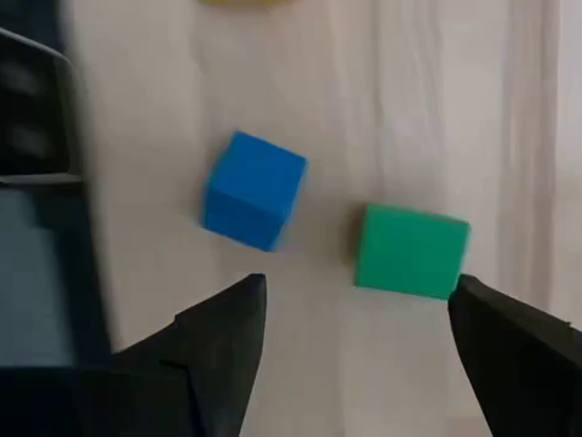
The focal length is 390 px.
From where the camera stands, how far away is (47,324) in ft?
0.529

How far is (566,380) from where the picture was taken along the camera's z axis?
5.9cm

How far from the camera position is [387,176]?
15.2 cm

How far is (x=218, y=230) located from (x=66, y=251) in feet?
0.203

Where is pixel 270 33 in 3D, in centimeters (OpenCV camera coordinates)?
(-0.7, -6.9, 14.7)

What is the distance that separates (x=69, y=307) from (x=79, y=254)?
0.072 feet

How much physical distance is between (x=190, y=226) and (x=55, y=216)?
51 mm

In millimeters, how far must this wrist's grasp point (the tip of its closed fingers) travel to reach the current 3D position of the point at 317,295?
53

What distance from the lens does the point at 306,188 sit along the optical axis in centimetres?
15.3

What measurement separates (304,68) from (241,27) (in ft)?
0.090

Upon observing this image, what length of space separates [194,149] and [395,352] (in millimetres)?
115

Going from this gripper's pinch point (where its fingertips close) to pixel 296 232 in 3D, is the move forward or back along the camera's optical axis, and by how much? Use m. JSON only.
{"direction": "forward", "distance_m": 0.047}

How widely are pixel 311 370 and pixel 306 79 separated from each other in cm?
11.6

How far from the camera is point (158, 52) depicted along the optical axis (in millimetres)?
149

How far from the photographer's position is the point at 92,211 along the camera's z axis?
15.6 cm

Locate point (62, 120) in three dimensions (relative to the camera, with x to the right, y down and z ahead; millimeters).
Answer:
(-76, -33, 137)

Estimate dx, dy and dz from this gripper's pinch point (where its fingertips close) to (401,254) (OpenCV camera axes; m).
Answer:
(0.022, -0.006, 0.036)

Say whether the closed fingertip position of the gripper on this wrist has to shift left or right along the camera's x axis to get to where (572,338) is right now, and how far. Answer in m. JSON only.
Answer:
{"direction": "right", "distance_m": 0.030}

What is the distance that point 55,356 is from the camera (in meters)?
0.163

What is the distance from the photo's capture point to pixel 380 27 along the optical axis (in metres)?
0.146

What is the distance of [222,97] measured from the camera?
15.0 centimetres

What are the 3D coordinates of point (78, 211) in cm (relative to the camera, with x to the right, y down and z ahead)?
(-8.1, -0.3, 15.6)
